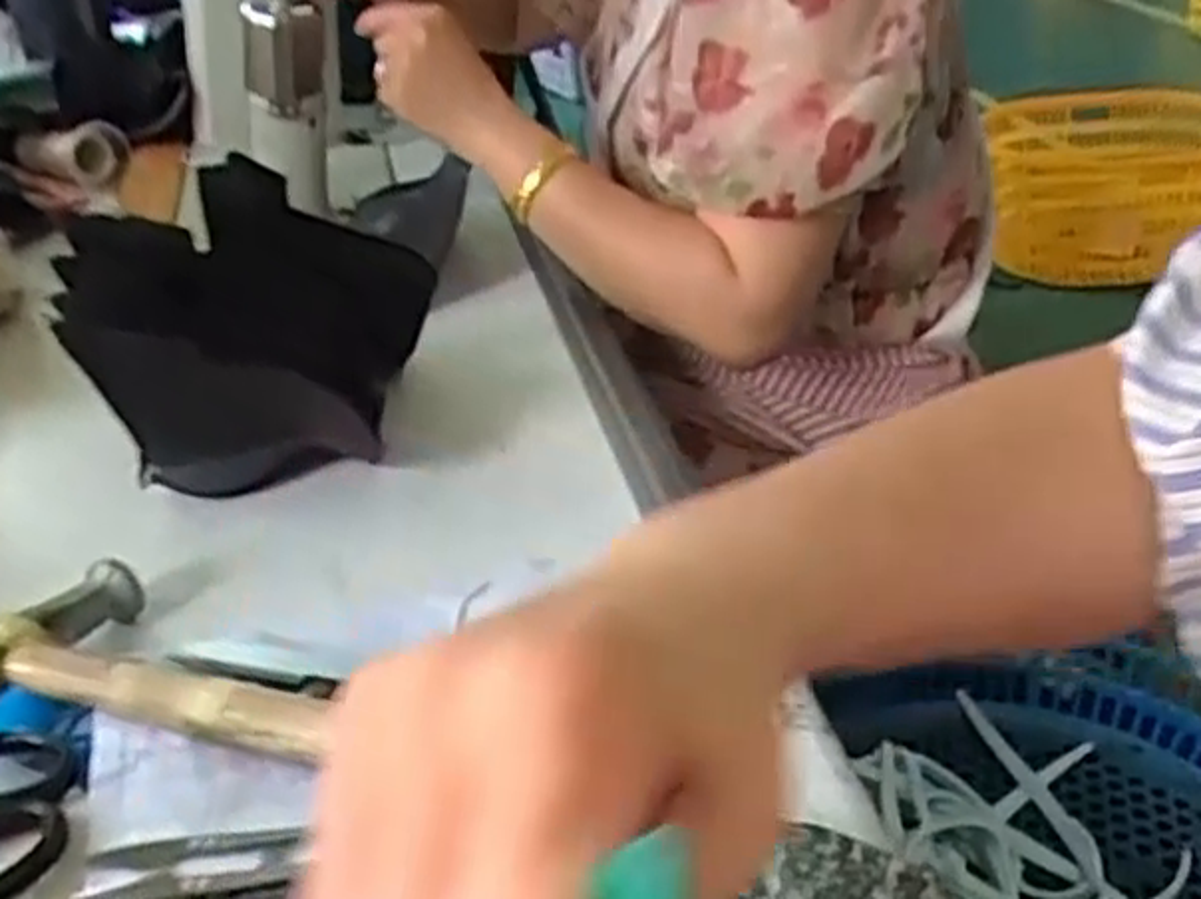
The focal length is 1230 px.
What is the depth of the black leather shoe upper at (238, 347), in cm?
63.6
